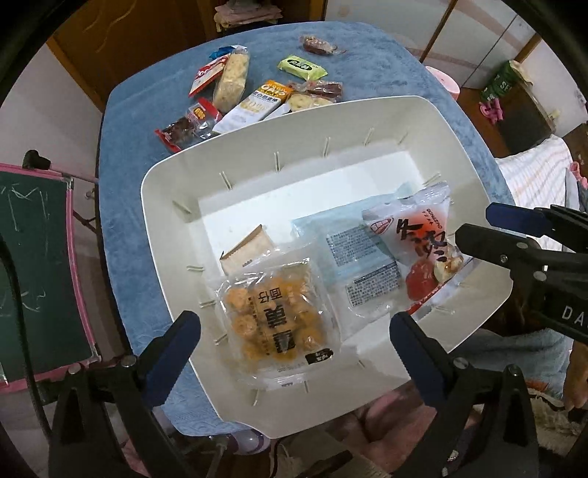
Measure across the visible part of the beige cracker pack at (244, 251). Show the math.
True size ≈ 5.7 cm
Endpoints: (221, 267), (268, 235)
Size in the image = √((268 - 221)² + (267 - 235)²) = 57 px
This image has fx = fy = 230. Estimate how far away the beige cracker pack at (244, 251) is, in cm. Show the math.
Distance from the camera = focal length · true size / size in the image = 230 · 5.7 / 57 = 23.0 cm
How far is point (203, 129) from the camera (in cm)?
24.5
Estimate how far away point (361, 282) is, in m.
0.20
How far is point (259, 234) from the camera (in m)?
0.23
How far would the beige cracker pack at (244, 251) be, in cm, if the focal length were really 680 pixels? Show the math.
Distance from the camera = focal length · true size / size in the image = 680 · 5.7 / 57 = 68.0 cm
